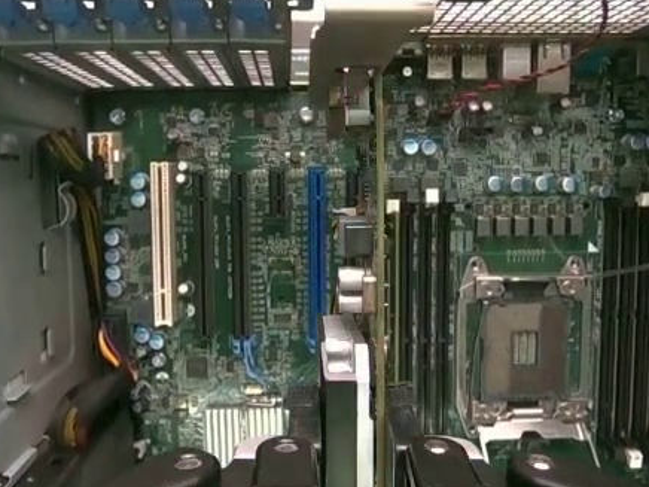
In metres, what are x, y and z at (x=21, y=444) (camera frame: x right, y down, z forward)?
(-0.121, 0.081, 0.234)

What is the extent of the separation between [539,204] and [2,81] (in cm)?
26.6

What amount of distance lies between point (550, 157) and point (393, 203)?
95 mm

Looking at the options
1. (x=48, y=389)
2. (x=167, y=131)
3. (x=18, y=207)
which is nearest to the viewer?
(x=18, y=207)

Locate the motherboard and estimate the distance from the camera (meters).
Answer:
(265, 292), 0.319 meters

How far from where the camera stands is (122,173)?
30.9 cm

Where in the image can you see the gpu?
(347, 373)

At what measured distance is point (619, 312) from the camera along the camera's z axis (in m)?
0.329

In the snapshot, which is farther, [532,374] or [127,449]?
[532,374]

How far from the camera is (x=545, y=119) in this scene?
0.319 m

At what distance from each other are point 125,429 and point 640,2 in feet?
0.979

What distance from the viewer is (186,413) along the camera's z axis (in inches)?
12.72

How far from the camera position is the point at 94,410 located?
0.840ft

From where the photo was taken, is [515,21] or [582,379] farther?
[582,379]

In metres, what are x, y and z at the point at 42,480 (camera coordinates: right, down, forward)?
(-0.108, 0.091, 0.224)

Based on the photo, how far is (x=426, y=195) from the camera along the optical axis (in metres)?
0.302

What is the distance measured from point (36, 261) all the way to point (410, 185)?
187 mm

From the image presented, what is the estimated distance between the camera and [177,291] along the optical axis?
31.5cm

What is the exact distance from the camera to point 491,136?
317 millimetres
